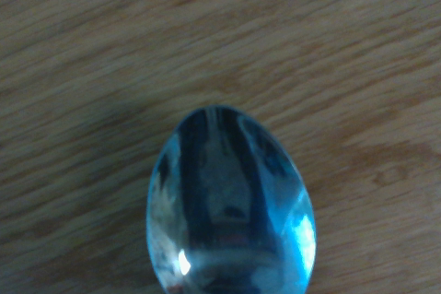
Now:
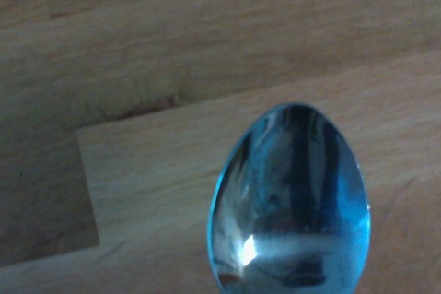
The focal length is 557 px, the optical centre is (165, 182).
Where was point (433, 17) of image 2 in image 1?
out of view
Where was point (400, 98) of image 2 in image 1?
out of view
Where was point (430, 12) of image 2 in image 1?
out of view
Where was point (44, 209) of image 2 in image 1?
out of view
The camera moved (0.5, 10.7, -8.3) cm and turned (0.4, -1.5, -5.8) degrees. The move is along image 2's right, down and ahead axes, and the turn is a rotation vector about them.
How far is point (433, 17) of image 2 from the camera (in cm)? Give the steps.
Same point in image 1: out of view, so can't triangulate
Depth by eye ≈ 22.7 cm
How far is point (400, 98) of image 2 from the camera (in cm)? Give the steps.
Same point in image 1: out of view, so can't triangulate
Depth by eye ≈ 22.2 cm
